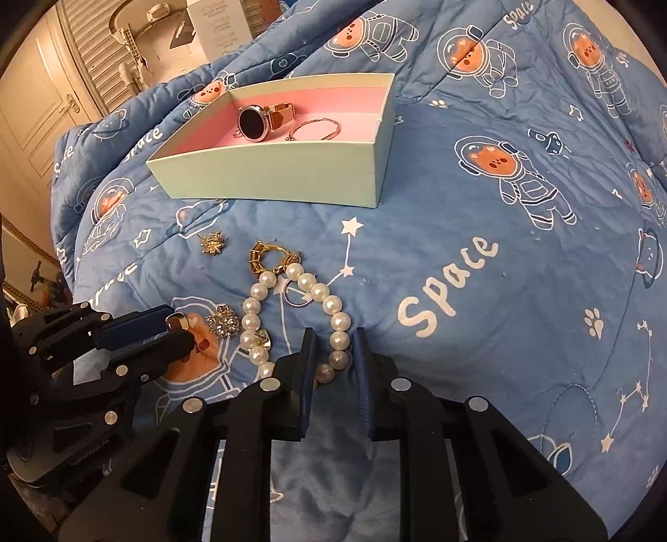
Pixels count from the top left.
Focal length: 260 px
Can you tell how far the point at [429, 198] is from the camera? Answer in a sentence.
I'd say 15.9 centimeters.

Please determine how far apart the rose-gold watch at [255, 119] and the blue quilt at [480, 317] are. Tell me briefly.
About 25.0 centimeters, straight-line.

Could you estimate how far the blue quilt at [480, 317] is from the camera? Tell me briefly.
11.2 centimeters, roughly.

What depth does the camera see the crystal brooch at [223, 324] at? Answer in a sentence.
The crystal brooch at [223, 324] sits about 13.1 centimeters away.

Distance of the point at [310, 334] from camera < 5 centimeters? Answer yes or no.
No.

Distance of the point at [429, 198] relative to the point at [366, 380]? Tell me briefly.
Looks like 12.6 centimeters.

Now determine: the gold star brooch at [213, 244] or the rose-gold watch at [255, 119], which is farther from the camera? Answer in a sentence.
The farther one is the rose-gold watch.

